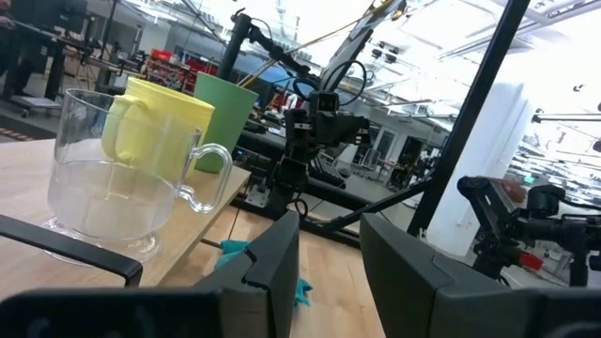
1. Distance from camera to the surface at (119, 250) minus distance to the surface at (73, 135): what is it, in m? Digits only.
0.03
2. Is it more than 3 m from the camera to the surface at (307, 27)? Return a boolean.
True
3. Distance from camera: which is greater, the surface at (423, 62) or the surface at (28, 257)?
surface at (423, 62)
4. does the surface at (159, 44) exceed 2 m in distance from the camera
Return a boolean.
True
5. Camera distance of the surface at (422, 104), in m? Digits only.
5.04
